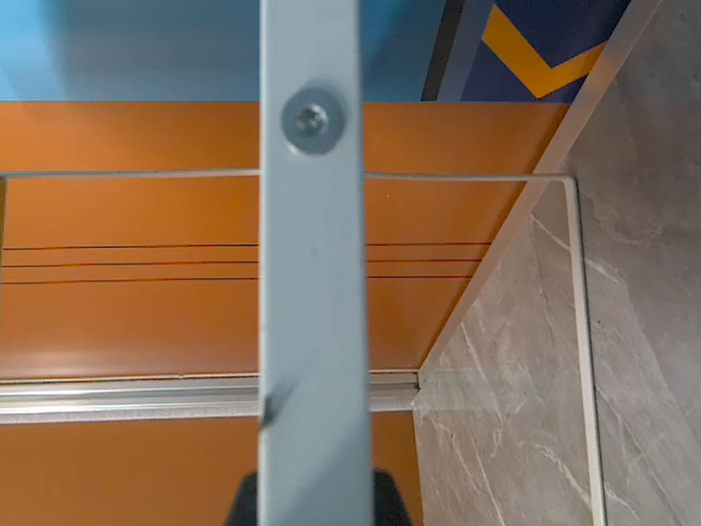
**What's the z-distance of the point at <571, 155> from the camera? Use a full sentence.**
In camera coordinates, the point at <571, 155> has a depth of 37 centimeters.

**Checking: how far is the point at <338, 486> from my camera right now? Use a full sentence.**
The depth at the point at <338, 486> is 7 centimeters.

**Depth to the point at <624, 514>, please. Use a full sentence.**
The point at <624, 514> is at a depth of 34 centimeters.

